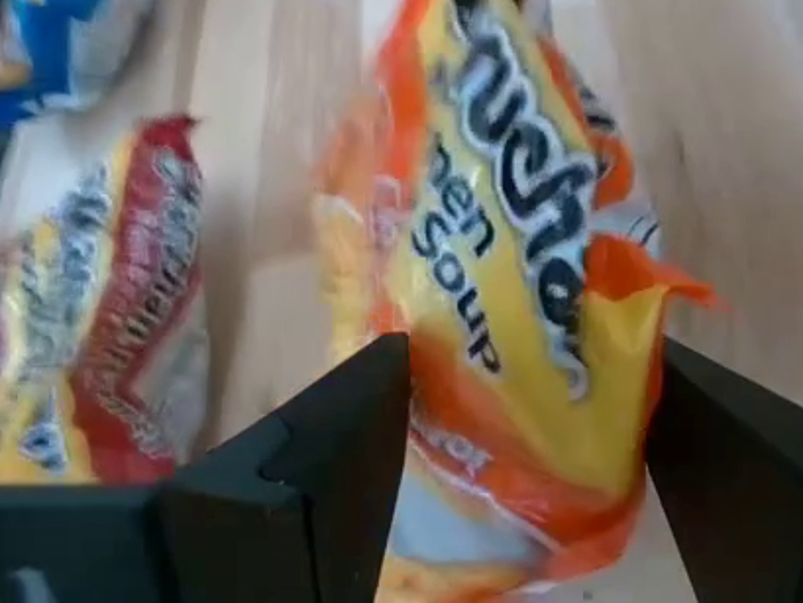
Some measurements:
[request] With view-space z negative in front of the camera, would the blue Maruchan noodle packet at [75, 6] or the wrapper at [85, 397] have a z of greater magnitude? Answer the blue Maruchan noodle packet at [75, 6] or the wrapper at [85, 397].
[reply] the blue Maruchan noodle packet
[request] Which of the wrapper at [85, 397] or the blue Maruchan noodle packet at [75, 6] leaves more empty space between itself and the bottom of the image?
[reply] the blue Maruchan noodle packet
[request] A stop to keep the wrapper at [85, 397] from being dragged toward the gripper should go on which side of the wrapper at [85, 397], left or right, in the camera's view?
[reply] right
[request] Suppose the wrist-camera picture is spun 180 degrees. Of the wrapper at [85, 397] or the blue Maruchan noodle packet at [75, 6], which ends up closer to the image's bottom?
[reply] the blue Maruchan noodle packet
